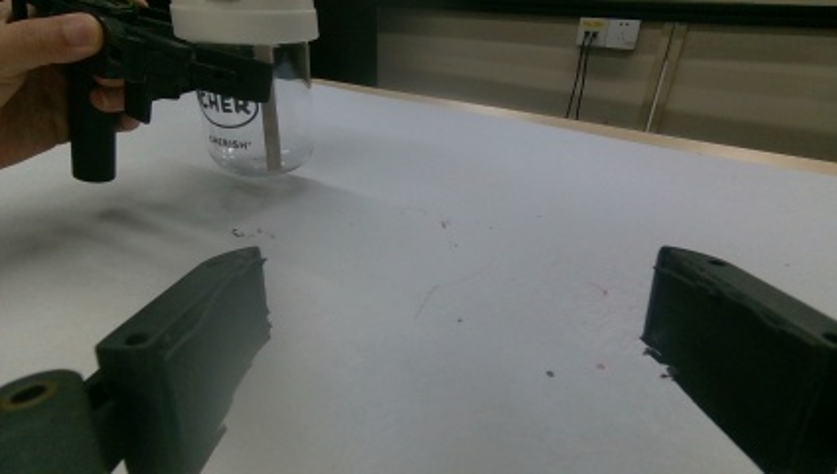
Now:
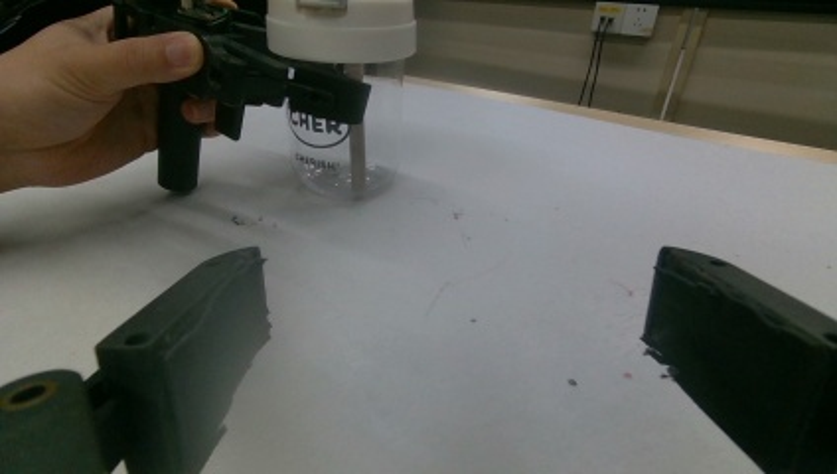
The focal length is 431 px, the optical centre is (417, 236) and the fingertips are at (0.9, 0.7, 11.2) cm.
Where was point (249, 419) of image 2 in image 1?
[248, 419]
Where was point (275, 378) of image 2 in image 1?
[275, 376]
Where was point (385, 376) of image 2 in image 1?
[379, 373]
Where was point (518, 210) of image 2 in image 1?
[501, 218]
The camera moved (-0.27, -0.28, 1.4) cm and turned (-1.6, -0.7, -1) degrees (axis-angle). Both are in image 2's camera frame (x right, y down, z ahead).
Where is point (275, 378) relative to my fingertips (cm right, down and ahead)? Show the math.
Match in image 1: (275, 376)
Lens distortion: small
Corrected for the turn = (275, 376) rotated by (1.6, 0.7, 1) degrees = (280, 360)
Parallax in y = 360 − 378 = -18 px
Pixels from centre = 360 − 236 = 124 px
Depth = (focal length × move down − pixels from centre × move ahead) / parallax = (431 × (-0.28) − 124 × 1.4) / (-18) = (-120.68 − 173.6) / (-18) = -294.28 / (-18) = 16.3 cm
Right of the camera = (x − centre x) × depth / focal length = (275 − 417) × 16.3 / 431 = -5.4 cm
Down from the camera = (y − centre y) × depth / focal length = (378 − 236) × 16.3 / 431 = 5.4 cm
Offset = (right, down, depth) − fingertips = (-5.4, 5.4, 16.3) − (0.9, 0.7, 11.2) = (-6.3, 4.7, 5.1) cm
Between the fingers? no
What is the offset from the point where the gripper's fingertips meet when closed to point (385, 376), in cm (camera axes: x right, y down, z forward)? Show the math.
Match in image 1: (379, 373)
Lens distortion: small
Corrected for the turn = (379, 373) rotated by (1.6, 0.7, 1) degrees = (382, 359)
Parallax in y = 359 − 376 = -17 px
Pixels from centre = 359 − 236 = 123 px
Depth = (focal length × move down − pixels from centre × move ahead) / parallax = (431 × (-0.28) − 123 × 1.4) / (-17) = (-120.68 − 172.2) / (-17) = -292.88 / (-17) = 17.2 cm
Right of the camera = (x − centre x) × depth / focal length = (385 − 417) × 17.2 / 431 = -1.3 cm
Down from the camera = (y − centre y) × depth / focal length = (376 − 236) × 17.2 / 431 = 5.6 cm
Offset = (right, down, depth) − fingertips = (-1.3, 5.6, 17.2) − (0.9, 0.7, 11.2) = (-2.2, 4.9, 6.0) cm
Between the fingers? no
